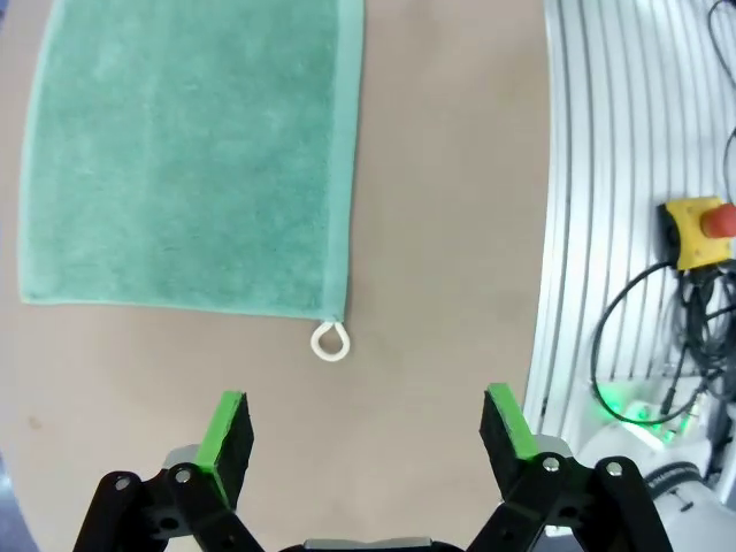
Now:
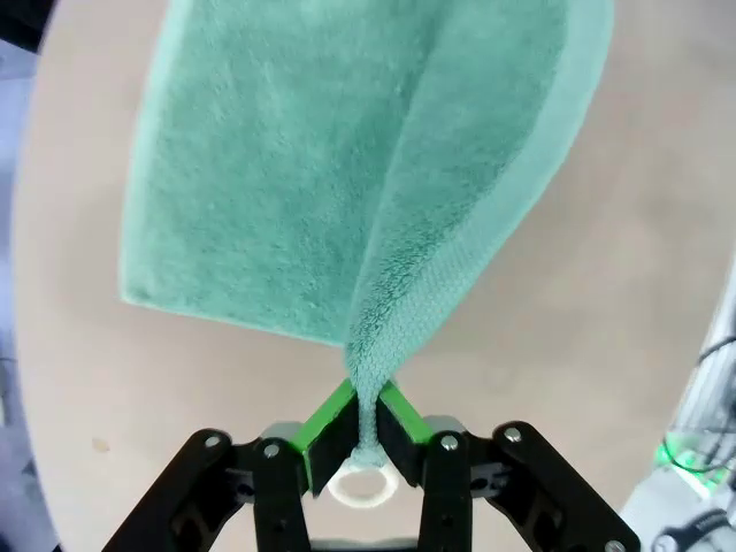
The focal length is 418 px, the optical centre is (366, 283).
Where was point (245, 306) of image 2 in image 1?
[86, 290]
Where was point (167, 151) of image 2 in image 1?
[35, 192]
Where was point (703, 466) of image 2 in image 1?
[660, 417]
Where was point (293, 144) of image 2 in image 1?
[97, 166]
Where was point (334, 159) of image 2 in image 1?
[119, 168]
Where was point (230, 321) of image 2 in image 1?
[80, 304]
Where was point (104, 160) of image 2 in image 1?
[6, 208]
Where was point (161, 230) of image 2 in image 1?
[37, 247]
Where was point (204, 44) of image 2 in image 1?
[48, 116]
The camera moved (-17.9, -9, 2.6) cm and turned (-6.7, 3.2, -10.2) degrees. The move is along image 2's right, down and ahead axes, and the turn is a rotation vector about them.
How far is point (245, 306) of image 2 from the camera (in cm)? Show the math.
Match in image 1: (86, 290)
Lens distortion: too large to triangulate
Depth by eye ≈ 26.8 cm
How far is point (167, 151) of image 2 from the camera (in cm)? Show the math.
Match in image 1: (35, 192)
Lens distortion: too large to triangulate
Depth by eye ≈ 24.4 cm
